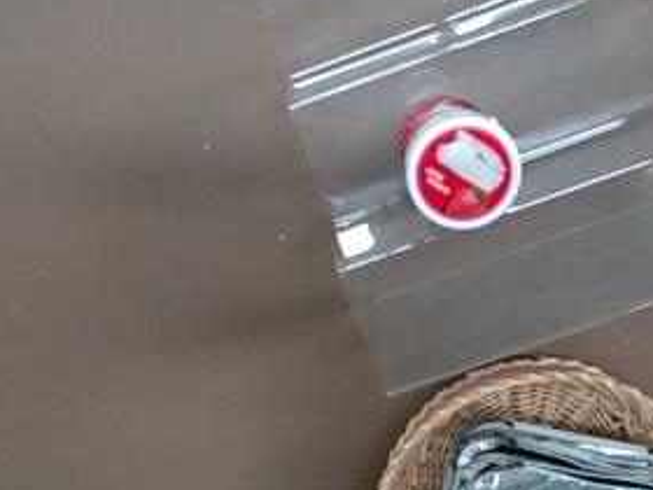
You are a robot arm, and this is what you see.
Along the viewing direction, how far away is the spot at <525, 344>? 19.9 inches.
If you measured straight from the spot at <129, 73> to the spot at <588, 47> with a ruler, what would you get? 11.2 inches.
How far does the spot at <460, 456> lie from the point of view of this shot? 22.8 inches.
Find the real distance, not the image one, between the spot at <584, 439> and the spot at <460, 456>. 3.1 inches.
